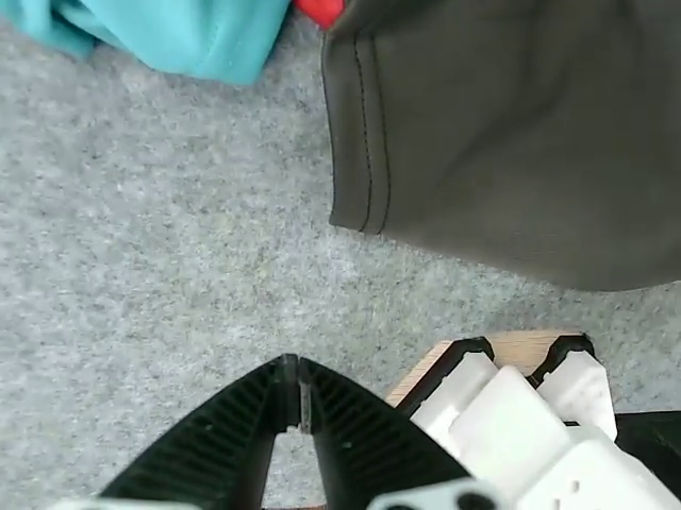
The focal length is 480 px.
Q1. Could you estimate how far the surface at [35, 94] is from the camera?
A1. 16.4 centimetres or so.

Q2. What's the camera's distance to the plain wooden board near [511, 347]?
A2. Somewhere near 27.1 centimetres.

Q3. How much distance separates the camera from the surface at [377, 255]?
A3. About 22.6 centimetres.

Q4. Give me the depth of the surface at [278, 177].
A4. Estimated at 19.6 centimetres.

